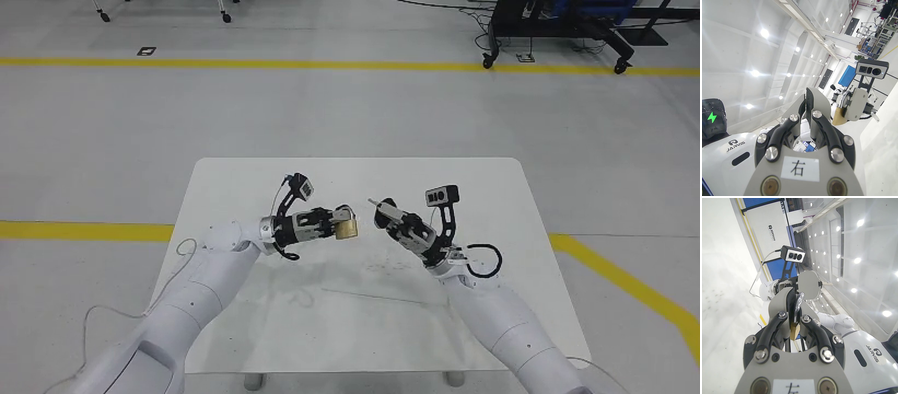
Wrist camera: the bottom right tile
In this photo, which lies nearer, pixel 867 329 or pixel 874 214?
pixel 874 214

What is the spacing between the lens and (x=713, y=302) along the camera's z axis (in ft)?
0.691

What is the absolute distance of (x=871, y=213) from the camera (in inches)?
199.05

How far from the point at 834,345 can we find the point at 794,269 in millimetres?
3135

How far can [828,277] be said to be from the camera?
9137 mm

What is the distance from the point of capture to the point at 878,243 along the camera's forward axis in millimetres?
5385

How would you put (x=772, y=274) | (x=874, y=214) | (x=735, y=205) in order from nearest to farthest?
1. (x=735, y=205)
2. (x=772, y=274)
3. (x=874, y=214)

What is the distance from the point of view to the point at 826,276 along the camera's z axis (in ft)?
30.124

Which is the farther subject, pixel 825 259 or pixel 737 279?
pixel 825 259

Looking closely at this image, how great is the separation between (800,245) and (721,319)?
1138.5cm

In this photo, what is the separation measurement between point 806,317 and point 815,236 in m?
10.778

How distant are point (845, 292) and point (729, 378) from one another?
8.885 m

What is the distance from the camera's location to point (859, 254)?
6.612 metres

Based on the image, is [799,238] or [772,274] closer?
[772,274]

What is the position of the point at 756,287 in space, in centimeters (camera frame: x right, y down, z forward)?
(-26.1, -5.1, 51.4)

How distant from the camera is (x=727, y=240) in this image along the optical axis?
0.321 meters

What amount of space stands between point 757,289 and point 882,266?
7.636m

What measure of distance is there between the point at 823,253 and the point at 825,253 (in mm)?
233

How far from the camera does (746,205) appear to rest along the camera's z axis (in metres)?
1.988

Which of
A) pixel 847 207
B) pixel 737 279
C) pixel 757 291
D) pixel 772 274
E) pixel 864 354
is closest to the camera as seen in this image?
pixel 737 279

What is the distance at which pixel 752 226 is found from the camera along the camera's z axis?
7.443 ft

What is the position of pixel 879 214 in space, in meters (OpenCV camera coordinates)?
(4.725, -4.832, 4.716)

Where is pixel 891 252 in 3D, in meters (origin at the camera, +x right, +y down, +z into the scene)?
(5.396, -2.564, 4.935)
